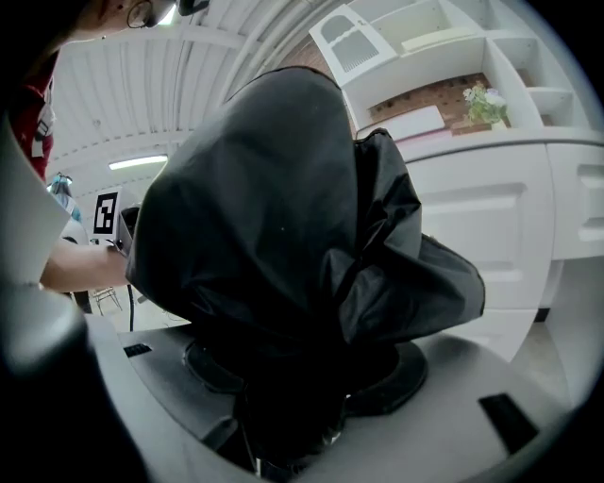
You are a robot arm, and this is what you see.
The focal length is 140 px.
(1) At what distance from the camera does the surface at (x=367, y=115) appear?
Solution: 663 mm, roughly.
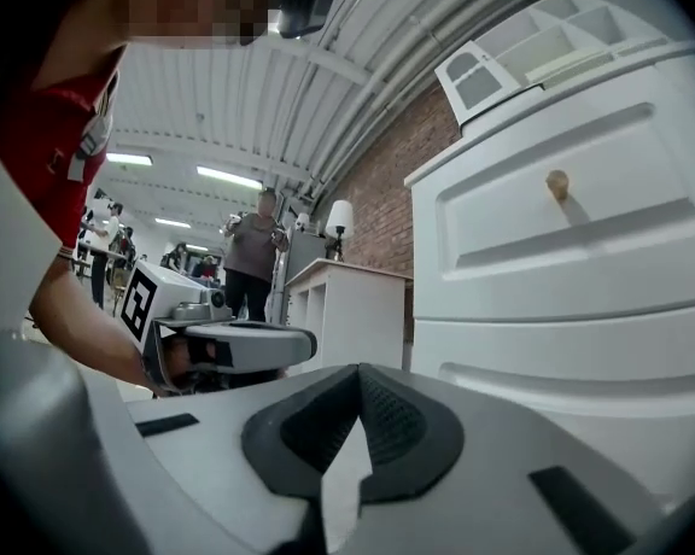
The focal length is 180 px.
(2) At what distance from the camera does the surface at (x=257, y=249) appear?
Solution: 1530 mm, roughly.
